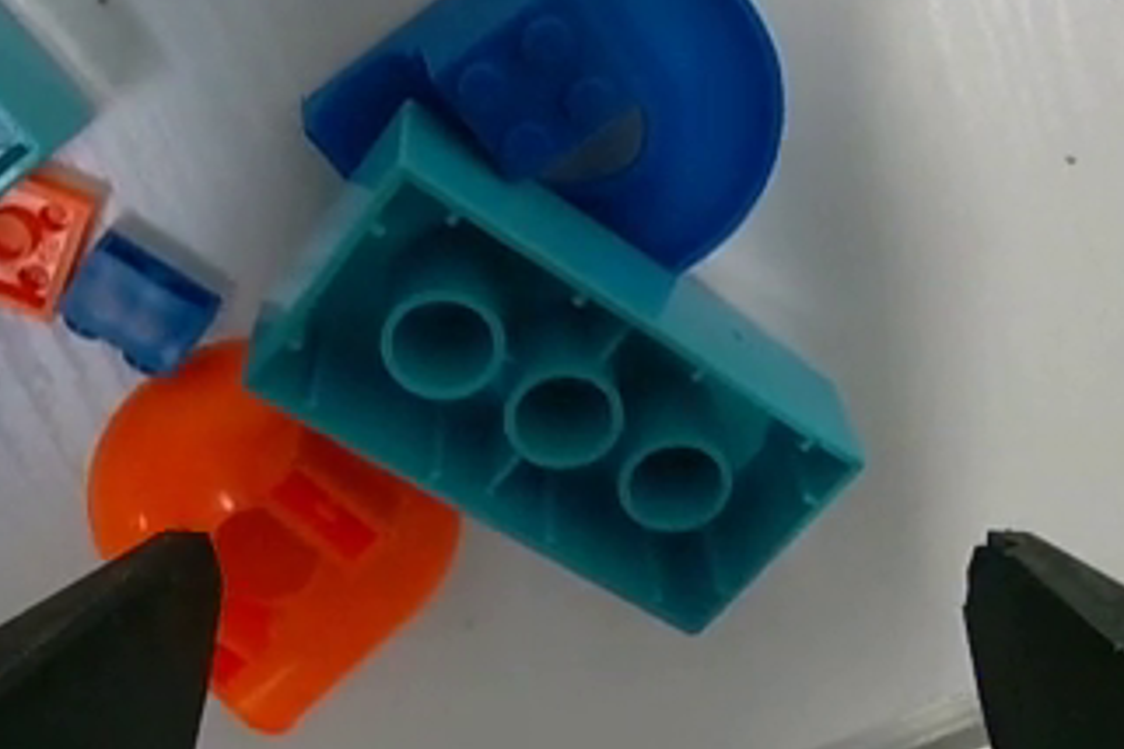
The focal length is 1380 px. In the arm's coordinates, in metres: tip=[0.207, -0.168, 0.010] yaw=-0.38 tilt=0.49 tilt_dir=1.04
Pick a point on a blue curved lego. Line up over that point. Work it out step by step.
Blue curved lego: at (604, 57)
Spot straight below the gripper: (578, 540)
Error right in the picture ≈ 0.004 m
Error up in the picture ≈ 0.053 m
Picture right, in the arm's axes = (cos(yaw), sin(yaw)) = (cos(-0.38), sin(-0.38)) = (0.929, -0.371)
Picture up, in the arm's axes = (-sin(yaw), cos(yaw)) = (0.371, 0.929)
Move = error right * picture right + error up * picture up = 0.004 * (0.929, -0.371) + 0.053 * (0.371, 0.929) = (0.023, 0.048) m
New position = tip + move = (0.207, -0.168) + (0.023, 0.048) = (0.230, -0.120) m
Length of the move = sqrt(0.023^2 + 0.048^2) = 0.053 m
Already lined up (within 0.02 m)? 0.053 >= 0.02, so no
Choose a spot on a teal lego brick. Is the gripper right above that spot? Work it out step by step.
Teal lego brick: at (463, 330)
Spot straight below the gripper: (578, 540)
Error right in the picture ≈ -0.012 m
Error up in the picture ≈ 0.025 m
Picture right, in the arm's axes = (cos(yaw), sin(yaw)) = (cos(-0.38), sin(-0.38)) = (0.929, -0.371)
Picture up, in the arm's axes = (-sin(yaw), cos(yaw)) = (0.371, 0.929)
Move = error right * picture right + error up * picture up = -0.012 * (0.929, -0.371) + 0.025 * (0.371, 0.929) = (-0.002, 0.028) m
New position = tip + move = (0.207, -0.168) + (-0.002, 0.028) = (0.205, -0.140) m
Length of the move = sqrt((-0.002)^2 + 0.028^2) = 0.028 m
Lined up (within 0.02 m)? 0.028 >= 0.02, so no
